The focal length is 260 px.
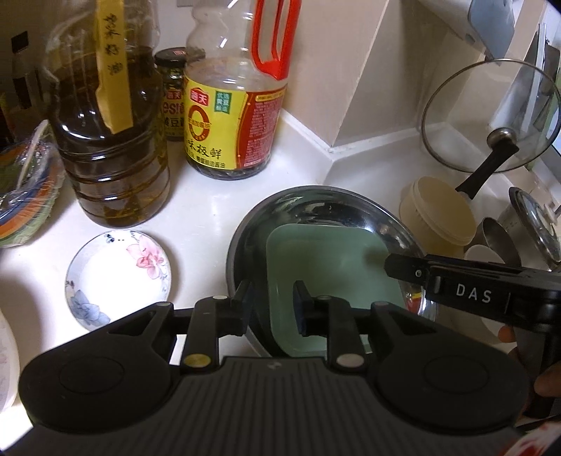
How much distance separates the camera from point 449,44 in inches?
10.43

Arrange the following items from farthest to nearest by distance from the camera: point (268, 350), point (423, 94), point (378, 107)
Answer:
point (423, 94)
point (378, 107)
point (268, 350)

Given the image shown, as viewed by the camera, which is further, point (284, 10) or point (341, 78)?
point (341, 78)

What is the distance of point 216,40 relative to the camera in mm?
193

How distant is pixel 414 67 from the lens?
26.1 cm

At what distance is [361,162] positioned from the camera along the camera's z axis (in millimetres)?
341

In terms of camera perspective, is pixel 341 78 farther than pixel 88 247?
Yes

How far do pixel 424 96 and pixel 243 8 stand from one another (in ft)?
1.066

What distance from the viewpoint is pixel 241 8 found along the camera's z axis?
0.563 ft

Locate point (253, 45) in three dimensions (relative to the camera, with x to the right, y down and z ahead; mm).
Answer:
(-19, -163, 200)

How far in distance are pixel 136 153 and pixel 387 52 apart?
0.265m

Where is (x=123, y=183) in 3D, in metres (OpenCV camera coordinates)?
(-0.134, -0.036, 0.203)

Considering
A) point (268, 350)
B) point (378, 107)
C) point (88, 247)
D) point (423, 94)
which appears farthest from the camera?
point (423, 94)

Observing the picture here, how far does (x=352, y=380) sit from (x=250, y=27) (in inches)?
10.05

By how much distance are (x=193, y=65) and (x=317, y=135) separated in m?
0.168

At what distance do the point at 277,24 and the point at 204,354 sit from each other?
0.247m

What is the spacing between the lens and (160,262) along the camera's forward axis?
214 mm

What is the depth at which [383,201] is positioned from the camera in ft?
1.153

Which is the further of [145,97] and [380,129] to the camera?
[380,129]

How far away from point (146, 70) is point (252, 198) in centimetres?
18.3

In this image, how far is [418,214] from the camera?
29.4cm

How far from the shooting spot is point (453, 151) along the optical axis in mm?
519

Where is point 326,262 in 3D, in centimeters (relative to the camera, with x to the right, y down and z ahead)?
(5.3, 4.0, 26.5)
